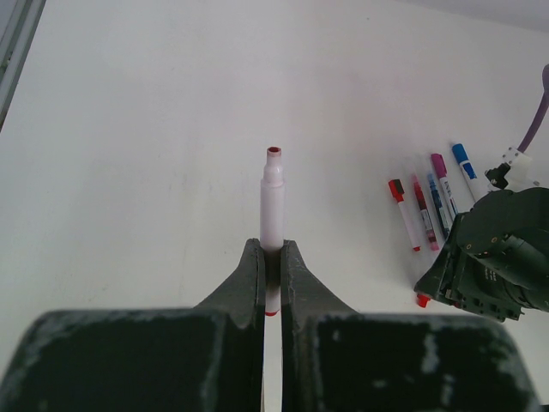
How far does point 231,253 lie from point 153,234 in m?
0.092

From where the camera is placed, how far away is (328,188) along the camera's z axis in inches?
18.01

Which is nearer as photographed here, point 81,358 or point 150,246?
point 81,358

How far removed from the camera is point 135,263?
369 mm

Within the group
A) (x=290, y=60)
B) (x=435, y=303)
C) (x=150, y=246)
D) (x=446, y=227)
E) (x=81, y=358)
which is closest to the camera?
(x=81, y=358)

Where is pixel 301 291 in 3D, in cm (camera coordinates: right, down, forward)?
(0.6, 2.2, 8.8)

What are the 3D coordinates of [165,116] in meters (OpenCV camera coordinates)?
(-0.150, -0.121, 0.445)

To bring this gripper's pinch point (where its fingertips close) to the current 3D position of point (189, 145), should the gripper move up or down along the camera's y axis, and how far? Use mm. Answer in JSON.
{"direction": "up", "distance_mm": 99}

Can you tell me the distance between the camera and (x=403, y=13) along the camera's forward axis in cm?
64.3

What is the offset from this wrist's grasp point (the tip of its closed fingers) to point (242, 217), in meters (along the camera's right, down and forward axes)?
(-0.041, -0.005, 0.266)

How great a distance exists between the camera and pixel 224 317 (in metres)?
0.042

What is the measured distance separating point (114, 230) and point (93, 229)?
23 mm

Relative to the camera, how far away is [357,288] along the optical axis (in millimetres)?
413

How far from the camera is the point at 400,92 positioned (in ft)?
1.829

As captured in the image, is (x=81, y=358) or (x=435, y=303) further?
(x=435, y=303)

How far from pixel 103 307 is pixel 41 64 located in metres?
0.331

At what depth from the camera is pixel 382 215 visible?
18.11 inches

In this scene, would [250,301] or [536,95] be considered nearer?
[250,301]

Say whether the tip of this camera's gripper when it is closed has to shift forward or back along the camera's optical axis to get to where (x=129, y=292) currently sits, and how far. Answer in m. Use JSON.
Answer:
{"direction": "forward", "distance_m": 0.207}

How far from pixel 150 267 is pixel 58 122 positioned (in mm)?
220

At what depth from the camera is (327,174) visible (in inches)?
18.33

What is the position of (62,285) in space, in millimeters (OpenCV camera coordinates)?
(-225, 82, 345)

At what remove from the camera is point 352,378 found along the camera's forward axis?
31 mm

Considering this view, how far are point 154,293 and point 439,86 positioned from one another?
1.858ft

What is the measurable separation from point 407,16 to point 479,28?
0.168 m

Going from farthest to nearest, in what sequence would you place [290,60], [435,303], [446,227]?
[290,60] → [446,227] → [435,303]

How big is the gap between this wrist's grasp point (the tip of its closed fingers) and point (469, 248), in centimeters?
18.0
